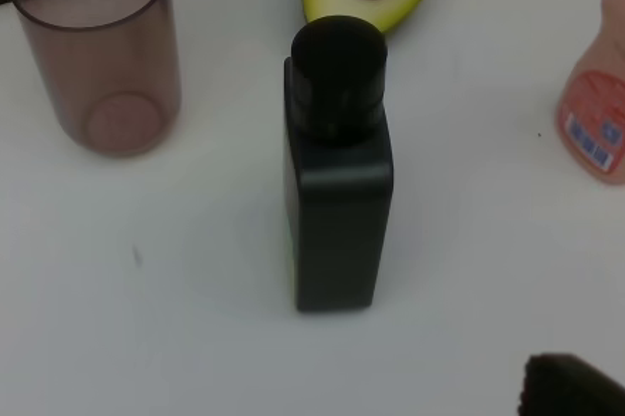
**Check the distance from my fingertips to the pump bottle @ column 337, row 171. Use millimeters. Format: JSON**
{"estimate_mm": 177}

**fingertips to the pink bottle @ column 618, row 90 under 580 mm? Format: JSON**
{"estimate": true}

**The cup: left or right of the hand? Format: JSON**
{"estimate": "left"}

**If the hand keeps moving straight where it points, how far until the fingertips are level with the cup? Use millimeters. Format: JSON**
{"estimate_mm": 238}

